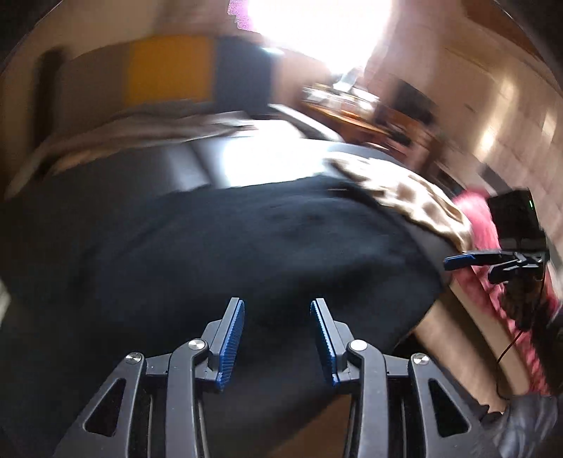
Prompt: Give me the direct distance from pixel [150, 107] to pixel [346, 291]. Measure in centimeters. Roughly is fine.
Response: 92 cm

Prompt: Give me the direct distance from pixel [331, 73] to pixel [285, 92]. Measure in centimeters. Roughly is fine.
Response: 45 cm

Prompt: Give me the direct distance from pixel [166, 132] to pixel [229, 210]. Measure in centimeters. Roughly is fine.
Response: 59 cm

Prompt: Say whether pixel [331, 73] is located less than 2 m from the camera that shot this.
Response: Yes

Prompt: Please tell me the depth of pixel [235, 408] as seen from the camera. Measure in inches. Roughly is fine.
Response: 5 in

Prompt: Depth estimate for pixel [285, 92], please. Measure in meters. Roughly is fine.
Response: 1.23 m

